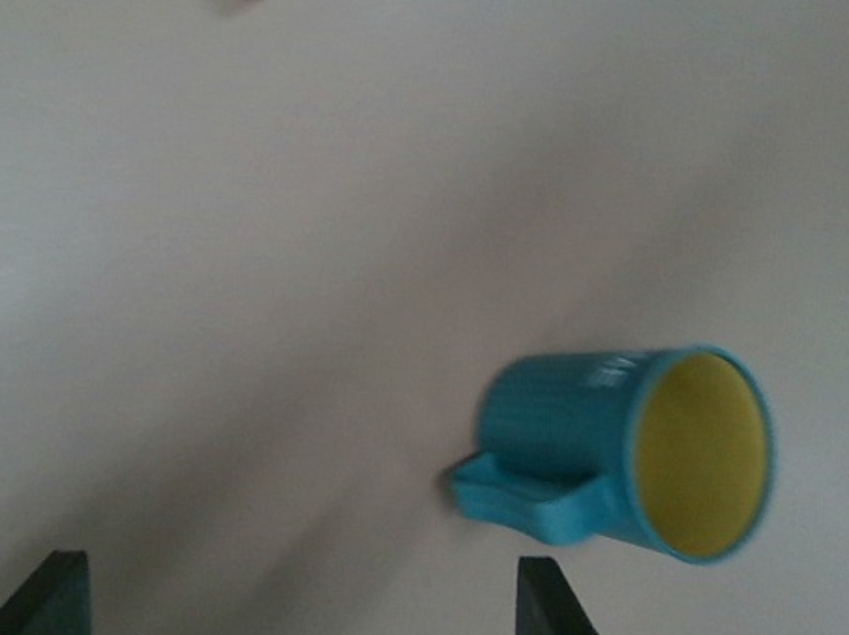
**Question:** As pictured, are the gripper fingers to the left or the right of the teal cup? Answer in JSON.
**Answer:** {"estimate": "left"}

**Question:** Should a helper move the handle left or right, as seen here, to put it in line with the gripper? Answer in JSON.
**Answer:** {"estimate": "left"}

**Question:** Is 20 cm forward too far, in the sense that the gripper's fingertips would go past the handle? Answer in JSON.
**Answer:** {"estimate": true}

